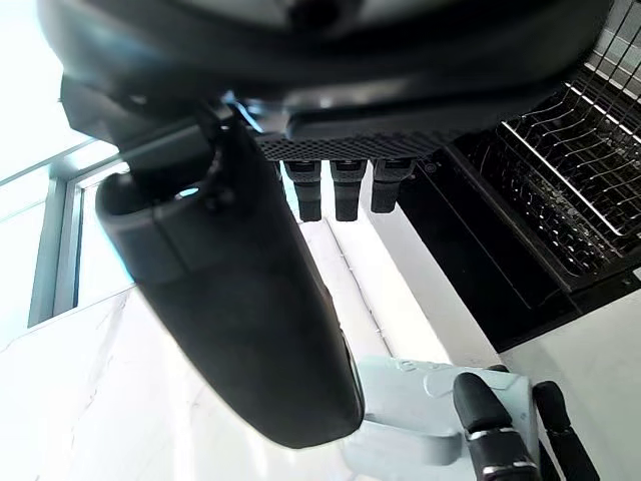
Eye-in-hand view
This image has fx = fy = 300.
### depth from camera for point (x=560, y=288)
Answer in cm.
Roughly 31.9cm.

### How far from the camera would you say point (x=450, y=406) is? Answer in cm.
Roughly 17.4cm.

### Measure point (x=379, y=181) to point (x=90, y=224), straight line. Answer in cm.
Roughly 164.5cm.

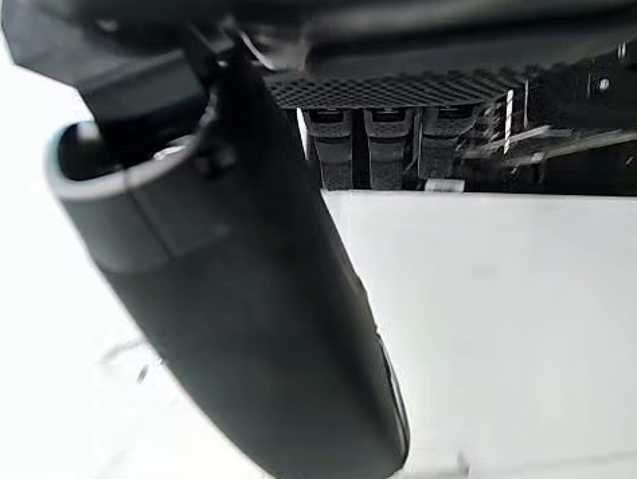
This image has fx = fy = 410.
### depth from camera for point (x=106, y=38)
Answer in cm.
Roughly 4.8cm.

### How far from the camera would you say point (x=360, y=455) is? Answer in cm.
Roughly 7.6cm.

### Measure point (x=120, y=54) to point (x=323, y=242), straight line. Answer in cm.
Roughly 3.5cm.

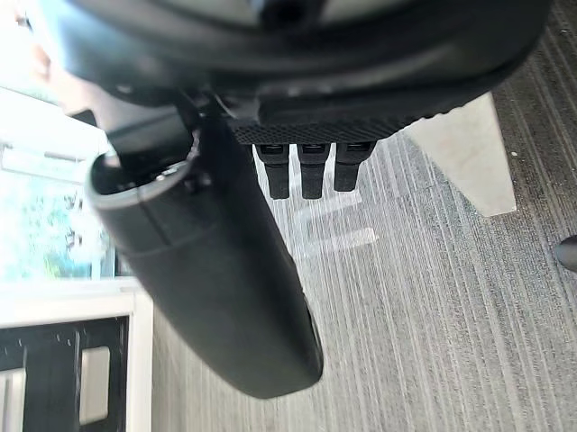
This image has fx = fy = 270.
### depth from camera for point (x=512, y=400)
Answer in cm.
Roughly 53.1cm.

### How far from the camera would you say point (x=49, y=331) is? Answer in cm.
Roughly 113.2cm.

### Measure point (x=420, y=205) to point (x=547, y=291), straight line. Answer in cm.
Roughly 30.4cm.

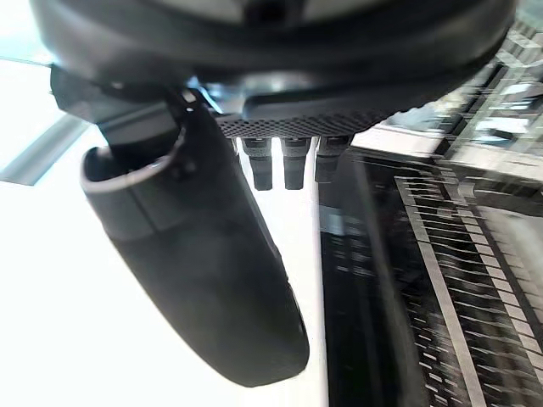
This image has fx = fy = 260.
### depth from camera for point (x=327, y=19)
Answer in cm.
Roughly 4.0cm.

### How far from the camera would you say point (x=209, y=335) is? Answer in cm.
Roughly 6.6cm.

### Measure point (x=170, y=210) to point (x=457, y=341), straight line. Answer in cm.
Roughly 44.8cm.

